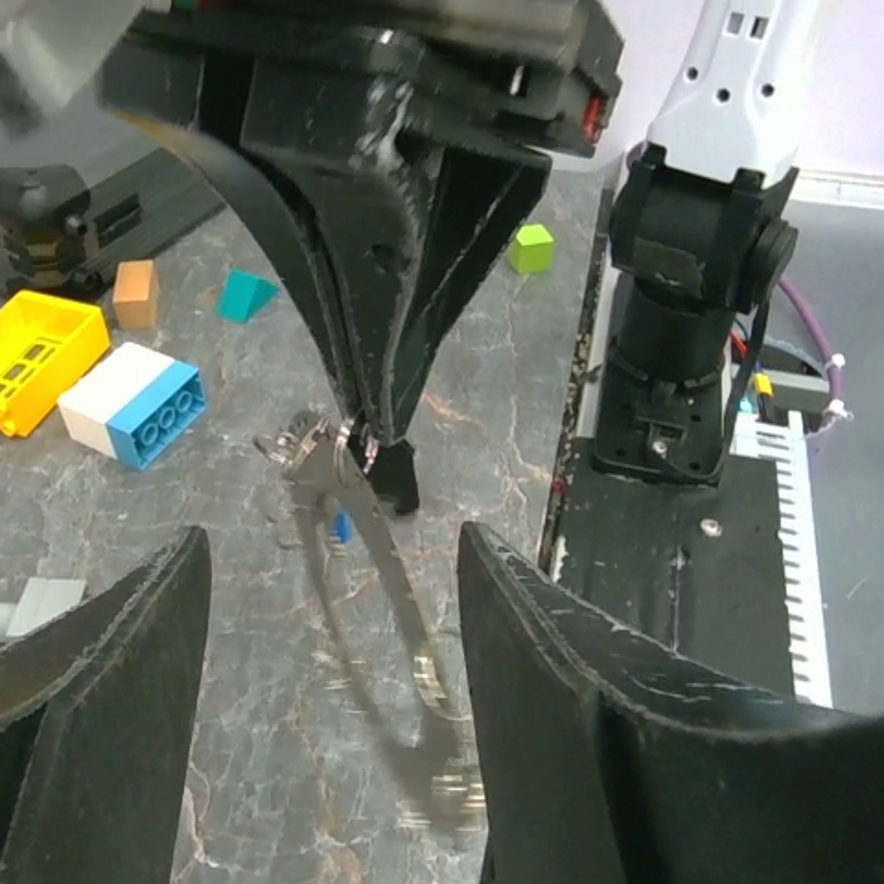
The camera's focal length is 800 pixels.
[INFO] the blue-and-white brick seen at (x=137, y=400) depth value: 0.46 m.
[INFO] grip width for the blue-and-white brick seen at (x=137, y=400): 0.07 m.
